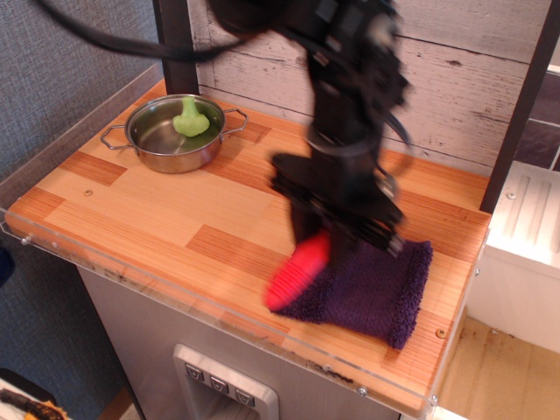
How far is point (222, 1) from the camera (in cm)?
19.4
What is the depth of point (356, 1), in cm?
22.8
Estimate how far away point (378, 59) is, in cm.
26.2
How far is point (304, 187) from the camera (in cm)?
36.0
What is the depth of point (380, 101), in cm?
28.7
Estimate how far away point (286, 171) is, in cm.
35.7
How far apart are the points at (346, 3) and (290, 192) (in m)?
0.158
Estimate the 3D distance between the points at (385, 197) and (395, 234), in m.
0.025
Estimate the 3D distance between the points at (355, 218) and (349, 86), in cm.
9.3
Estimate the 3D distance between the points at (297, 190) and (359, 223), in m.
0.049
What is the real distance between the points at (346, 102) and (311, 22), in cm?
6.9
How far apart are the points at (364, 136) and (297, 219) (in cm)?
8.6
